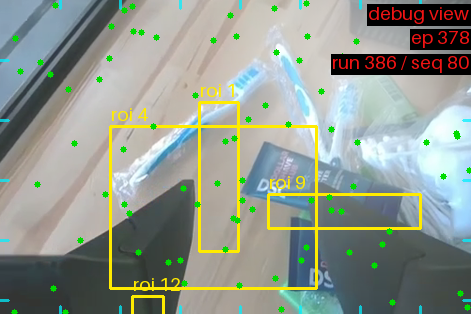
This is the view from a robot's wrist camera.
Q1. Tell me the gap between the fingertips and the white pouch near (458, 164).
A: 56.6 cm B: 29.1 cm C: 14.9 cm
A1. C: 14.9 cm

